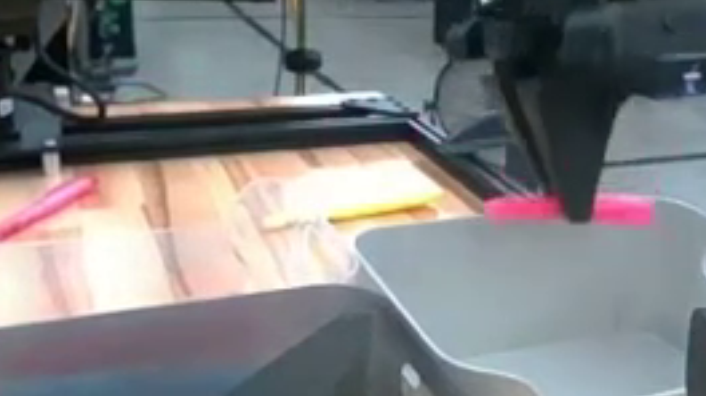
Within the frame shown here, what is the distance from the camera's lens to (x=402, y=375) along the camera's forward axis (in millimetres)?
338

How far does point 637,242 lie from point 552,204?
9.4cm

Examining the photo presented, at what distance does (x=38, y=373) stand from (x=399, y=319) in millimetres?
135

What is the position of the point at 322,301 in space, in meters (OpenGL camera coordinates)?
(-0.011, -0.042, -0.357)

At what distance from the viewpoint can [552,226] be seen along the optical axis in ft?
1.486

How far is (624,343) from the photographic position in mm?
478

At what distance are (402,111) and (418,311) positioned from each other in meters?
0.452

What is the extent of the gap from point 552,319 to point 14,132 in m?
0.486

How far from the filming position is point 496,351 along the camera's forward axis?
0.466 meters

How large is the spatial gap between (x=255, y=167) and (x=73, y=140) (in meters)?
0.156

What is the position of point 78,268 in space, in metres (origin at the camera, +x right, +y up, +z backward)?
(-0.169, -0.045, -0.567)

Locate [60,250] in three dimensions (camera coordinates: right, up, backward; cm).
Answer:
(-18.9, -3.4, -59.3)

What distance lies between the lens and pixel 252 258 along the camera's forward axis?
58.2 centimetres

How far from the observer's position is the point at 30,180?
0.715 metres

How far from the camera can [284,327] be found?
1.172ft

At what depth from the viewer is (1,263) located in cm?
57.5

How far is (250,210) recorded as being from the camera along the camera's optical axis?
661mm
